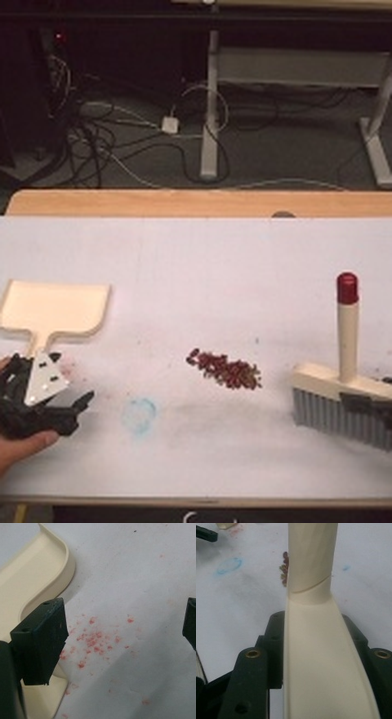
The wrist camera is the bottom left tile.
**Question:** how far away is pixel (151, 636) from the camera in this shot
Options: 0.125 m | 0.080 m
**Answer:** 0.125 m

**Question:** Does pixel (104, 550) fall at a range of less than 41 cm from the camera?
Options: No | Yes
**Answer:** Yes

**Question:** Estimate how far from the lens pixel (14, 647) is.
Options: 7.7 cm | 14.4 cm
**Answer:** 7.7 cm

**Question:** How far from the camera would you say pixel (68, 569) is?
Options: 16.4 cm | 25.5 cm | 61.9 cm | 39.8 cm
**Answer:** 16.4 cm

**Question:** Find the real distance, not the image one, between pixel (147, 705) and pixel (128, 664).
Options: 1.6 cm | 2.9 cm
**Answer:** 2.9 cm

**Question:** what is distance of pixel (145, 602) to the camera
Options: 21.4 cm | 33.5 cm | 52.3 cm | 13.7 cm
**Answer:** 13.7 cm

